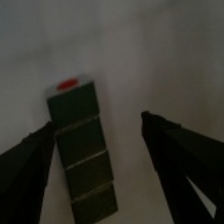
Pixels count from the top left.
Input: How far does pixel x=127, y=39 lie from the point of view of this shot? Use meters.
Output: about 0.183 m
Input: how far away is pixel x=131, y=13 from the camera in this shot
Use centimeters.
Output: about 17.9 cm
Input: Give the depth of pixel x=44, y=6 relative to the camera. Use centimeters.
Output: about 16.0 cm
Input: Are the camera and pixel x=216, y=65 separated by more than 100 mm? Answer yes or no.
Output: yes
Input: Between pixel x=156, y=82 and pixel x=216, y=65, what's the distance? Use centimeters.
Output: about 6.1 cm
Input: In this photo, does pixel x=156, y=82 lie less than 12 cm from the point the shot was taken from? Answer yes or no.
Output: no
